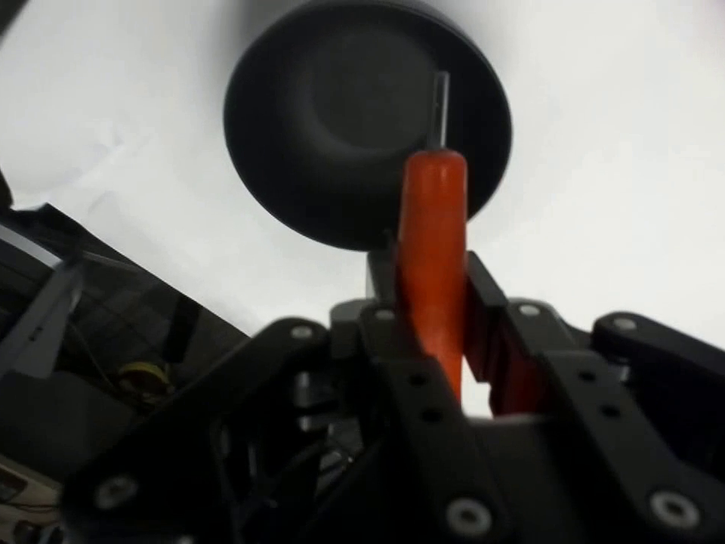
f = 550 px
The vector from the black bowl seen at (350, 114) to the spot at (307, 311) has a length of 21.9 centimeters.
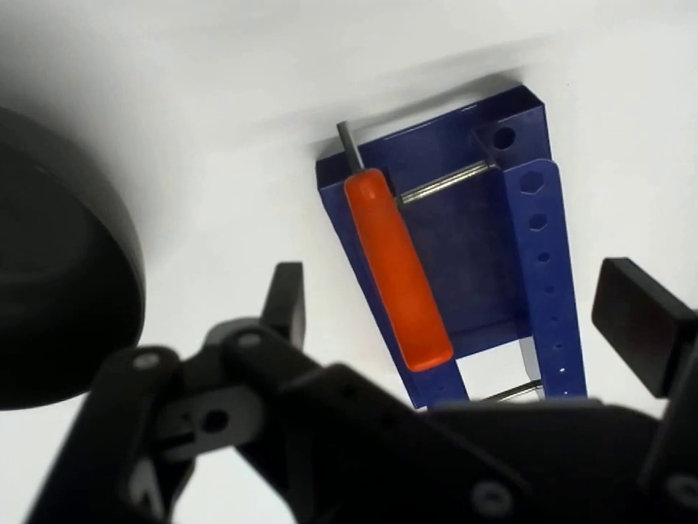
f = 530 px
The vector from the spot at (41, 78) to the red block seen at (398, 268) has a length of 20.7 centimeters.
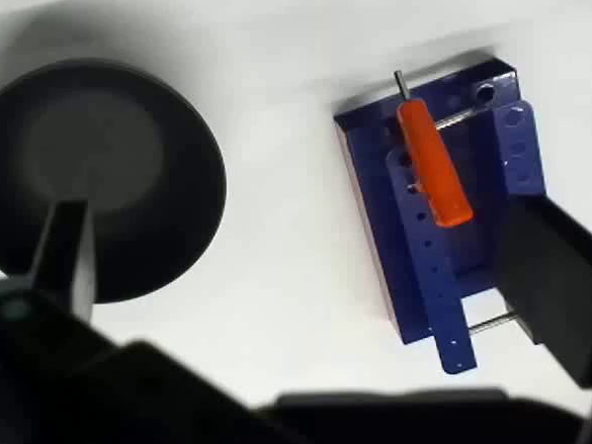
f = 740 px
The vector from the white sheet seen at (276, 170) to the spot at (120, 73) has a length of 14.8 centimeters.
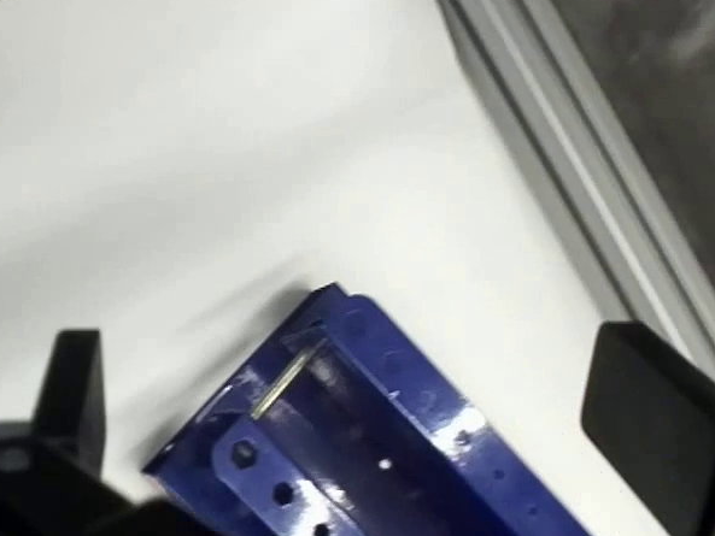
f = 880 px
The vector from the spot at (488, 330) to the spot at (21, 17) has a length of 28.8 centimeters.
